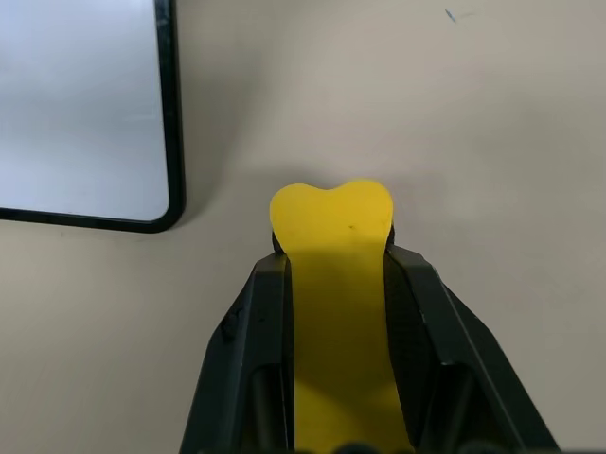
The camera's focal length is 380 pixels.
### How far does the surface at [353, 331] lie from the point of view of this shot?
~8.6 centimeters

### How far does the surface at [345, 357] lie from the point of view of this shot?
~8.5 centimeters

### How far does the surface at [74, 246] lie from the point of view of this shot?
~12.2 centimeters

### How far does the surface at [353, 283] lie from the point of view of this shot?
~8.8 centimeters

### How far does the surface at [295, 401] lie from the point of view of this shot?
~8.3 centimeters

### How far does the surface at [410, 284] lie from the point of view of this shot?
~7.2 centimeters

